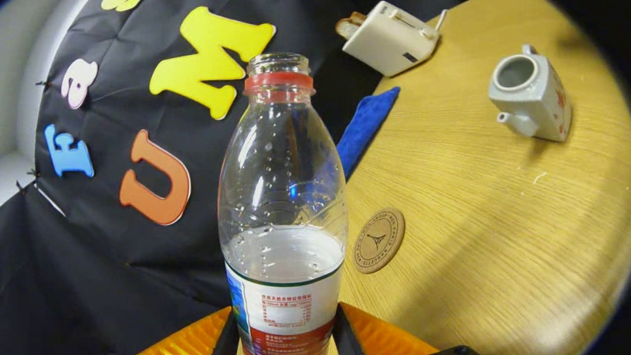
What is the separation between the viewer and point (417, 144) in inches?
13.43

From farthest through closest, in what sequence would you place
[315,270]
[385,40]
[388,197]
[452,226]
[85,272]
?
[85,272] > [385,40] > [388,197] > [452,226] > [315,270]

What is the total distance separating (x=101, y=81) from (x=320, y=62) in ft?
2.281

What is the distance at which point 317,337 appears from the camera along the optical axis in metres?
0.105

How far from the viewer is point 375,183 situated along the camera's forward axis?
0.390 meters

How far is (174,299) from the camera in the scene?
62.5 centimetres

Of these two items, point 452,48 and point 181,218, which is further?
point 181,218

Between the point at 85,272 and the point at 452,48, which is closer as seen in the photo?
the point at 452,48

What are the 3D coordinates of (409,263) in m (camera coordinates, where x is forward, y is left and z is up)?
(0.221, -0.097, -0.093)

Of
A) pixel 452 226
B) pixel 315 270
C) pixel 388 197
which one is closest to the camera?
pixel 315 270

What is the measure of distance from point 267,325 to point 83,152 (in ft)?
3.152

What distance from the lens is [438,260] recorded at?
19.1 centimetres

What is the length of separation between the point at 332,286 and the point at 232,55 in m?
0.644

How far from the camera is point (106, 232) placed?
633mm

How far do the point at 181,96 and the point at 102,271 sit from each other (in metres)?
0.712

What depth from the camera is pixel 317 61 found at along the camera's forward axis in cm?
57.2

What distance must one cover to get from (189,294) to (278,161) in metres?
0.825

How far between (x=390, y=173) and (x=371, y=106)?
250mm

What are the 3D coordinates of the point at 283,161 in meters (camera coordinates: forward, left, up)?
(0.097, 0.012, 0.007)

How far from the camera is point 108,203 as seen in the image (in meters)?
0.625

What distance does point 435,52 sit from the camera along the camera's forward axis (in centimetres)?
42.7

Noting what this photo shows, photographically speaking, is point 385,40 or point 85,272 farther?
point 85,272

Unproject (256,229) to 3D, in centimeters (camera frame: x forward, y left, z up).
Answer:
(9.5, 2.4, -2.4)
